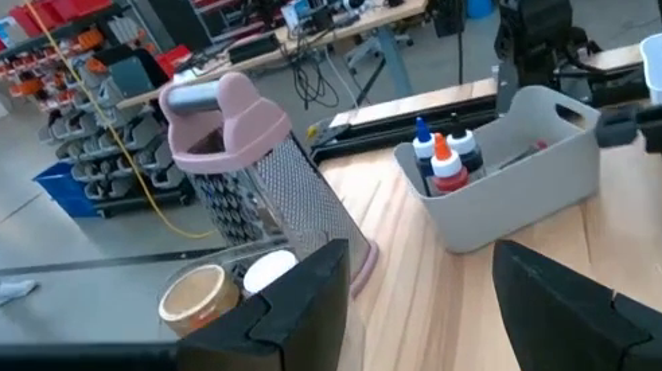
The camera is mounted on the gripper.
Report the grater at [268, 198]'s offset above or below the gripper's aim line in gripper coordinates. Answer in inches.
down by 3.4in

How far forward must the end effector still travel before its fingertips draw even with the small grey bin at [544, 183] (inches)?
11.4in

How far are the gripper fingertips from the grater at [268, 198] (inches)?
11.6in

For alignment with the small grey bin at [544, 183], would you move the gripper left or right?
right

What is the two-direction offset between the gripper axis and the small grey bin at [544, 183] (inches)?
right by 5.5in; down by 3.2in

